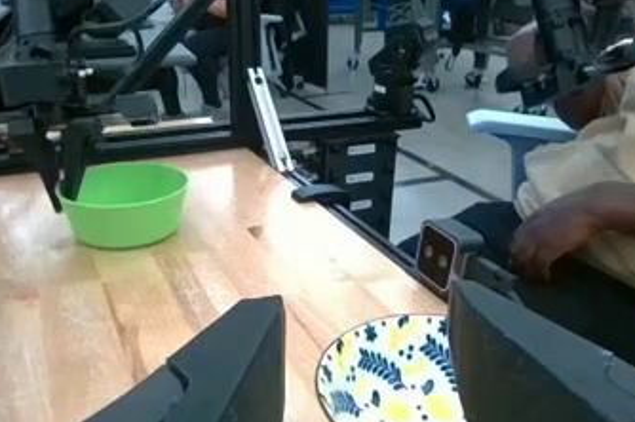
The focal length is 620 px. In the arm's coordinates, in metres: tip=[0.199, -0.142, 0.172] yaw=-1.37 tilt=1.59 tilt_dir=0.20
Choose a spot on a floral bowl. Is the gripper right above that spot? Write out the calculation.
Floral bowl: at (404, 411)
Where the gripper would land: below the image
Error right in the image ≈ 0.051 m
Error up in the image ≈ 0.181 m
Image right, in the arm's axes = (cos(yaw), sin(yaw)) = (cos(-1.37), sin(-1.37)) = (0.199, -0.980)
Image up, in the arm's axes = (-sin(yaw), cos(yaw)) = (0.980, 0.199)
Move = error right × image right + error up × image up = 0.051 × (0.199, -0.980) + 0.181 × (0.980, 0.199) = (0.188, -0.014) m
New position = tip + move = (0.199, -0.142) + (0.188, -0.014) = (0.387, -0.156) m
Distance to move = √(0.188² + (-0.014)²) = 0.189 m
Lined up (within 0.02 m)? 0.189 ≥ 0.02, so no
